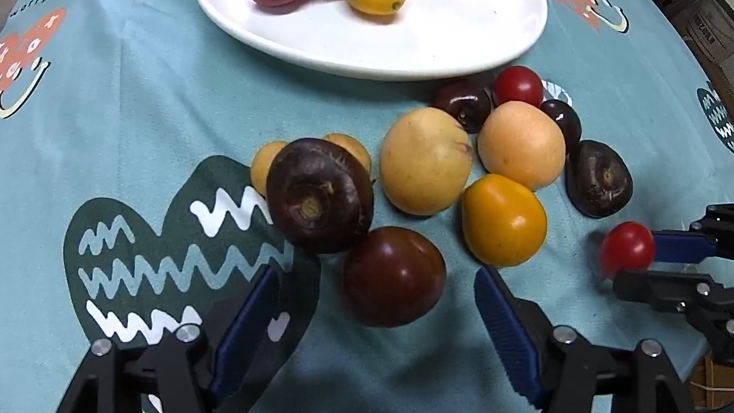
<question>Not the length, the width: how wide is the dark brown-red fruit at column 395, row 273? (in cm) Number only.</question>
<answer>3.9</answer>
<question>Which of the light blue patterned cloth and the white plate is the camera farther from?</question>
<answer>white plate</answer>
<question>Could you tell me how far apart the white plate at column 442, row 33 and the dark brown-red fruit at column 395, row 273 really are? (in cm) Number only.</question>
<answer>15.6</answer>
<question>What distance separates the dark brown-red fruit at column 395, row 273 from the camera? (in cm) Number only.</question>
<answer>10.8</answer>
